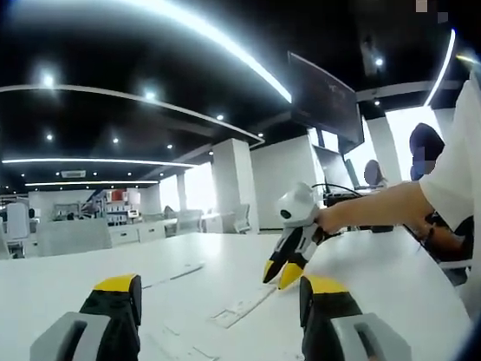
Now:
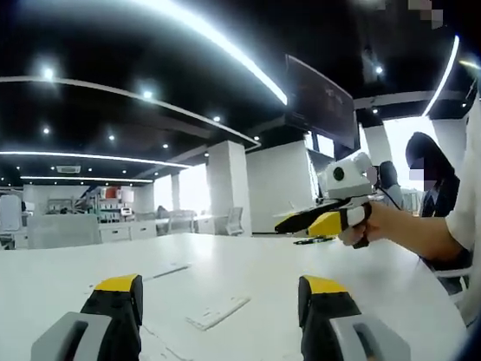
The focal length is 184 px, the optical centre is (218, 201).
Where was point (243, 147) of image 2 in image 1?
[247, 144]
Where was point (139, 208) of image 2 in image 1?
[146, 210]
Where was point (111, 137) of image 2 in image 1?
[115, 140]
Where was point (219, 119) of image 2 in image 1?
[222, 117]
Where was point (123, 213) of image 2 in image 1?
[130, 215]
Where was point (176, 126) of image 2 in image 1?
[179, 126]
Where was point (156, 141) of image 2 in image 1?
[160, 141]
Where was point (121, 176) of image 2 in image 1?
[127, 178]
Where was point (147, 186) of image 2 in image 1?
[153, 187]
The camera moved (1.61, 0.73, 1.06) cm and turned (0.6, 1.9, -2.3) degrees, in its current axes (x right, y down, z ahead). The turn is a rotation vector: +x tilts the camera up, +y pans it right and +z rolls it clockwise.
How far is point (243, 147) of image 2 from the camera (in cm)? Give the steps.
Same point in image 1: (247, 144)
Lens distortion: small
Corrected for the turn = (247, 144) rotated by (-0.6, -1.9, 2.3) degrees = (243, 147)
Shift in x = 243 − 243 = 0 px, too small to triangulate
Estimated depth ≈ 514.4 cm
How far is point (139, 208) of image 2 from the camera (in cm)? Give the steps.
Same point in image 1: (146, 210)
Lens distortion: small
Corrected for the turn = (146, 210) rotated by (-0.6, -1.9, 2.3) degrees = (138, 209)
Shift in x = 138 − 139 = -1 px, too small to triangulate
Estimated depth ≈ 540.4 cm
